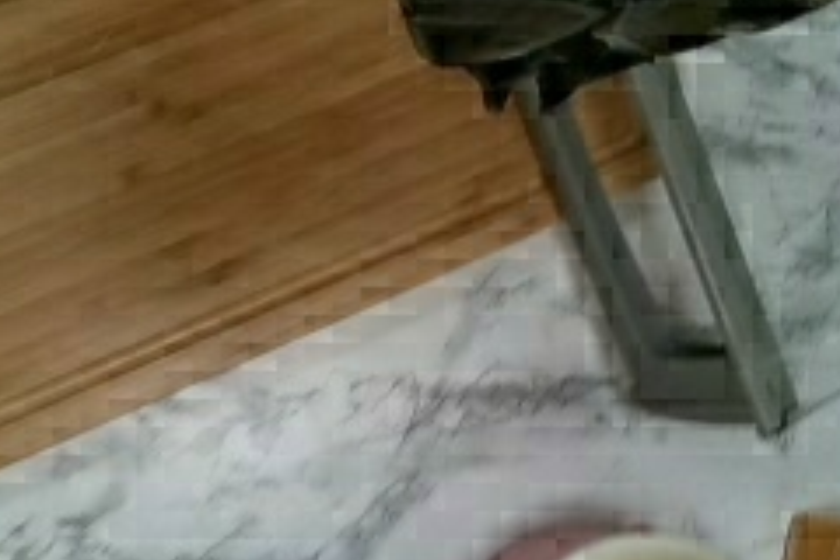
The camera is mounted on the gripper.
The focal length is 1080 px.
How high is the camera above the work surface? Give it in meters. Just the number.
0.454
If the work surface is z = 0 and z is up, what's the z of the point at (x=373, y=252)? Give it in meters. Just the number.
0.017
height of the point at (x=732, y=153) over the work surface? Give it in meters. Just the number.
0.000
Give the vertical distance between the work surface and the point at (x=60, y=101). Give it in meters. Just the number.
0.018
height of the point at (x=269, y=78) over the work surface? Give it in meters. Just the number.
0.018
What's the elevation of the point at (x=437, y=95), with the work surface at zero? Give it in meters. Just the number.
0.017
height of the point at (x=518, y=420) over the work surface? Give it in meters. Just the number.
0.000
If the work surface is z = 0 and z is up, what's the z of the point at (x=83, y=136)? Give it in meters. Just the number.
0.018
